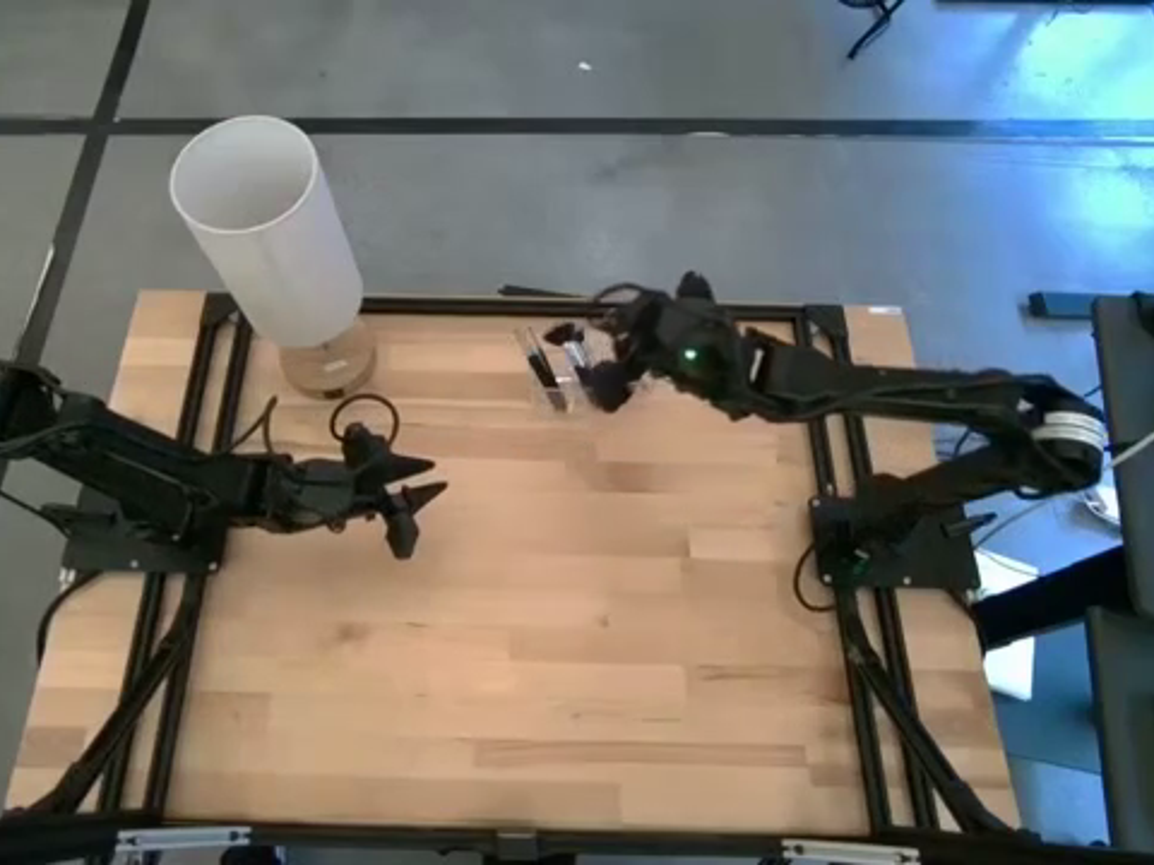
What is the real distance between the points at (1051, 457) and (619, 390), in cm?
41.2
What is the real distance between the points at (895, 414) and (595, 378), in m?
0.304
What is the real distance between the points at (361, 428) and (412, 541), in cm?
14.1
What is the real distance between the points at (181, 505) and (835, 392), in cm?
74.1
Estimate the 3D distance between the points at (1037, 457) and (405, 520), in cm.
61.7
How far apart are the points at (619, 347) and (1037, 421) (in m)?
0.413
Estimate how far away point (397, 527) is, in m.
0.866
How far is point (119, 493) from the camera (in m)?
0.857
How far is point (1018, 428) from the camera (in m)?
0.665
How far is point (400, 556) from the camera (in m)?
0.881
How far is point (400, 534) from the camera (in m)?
0.861
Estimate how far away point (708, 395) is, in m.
0.805
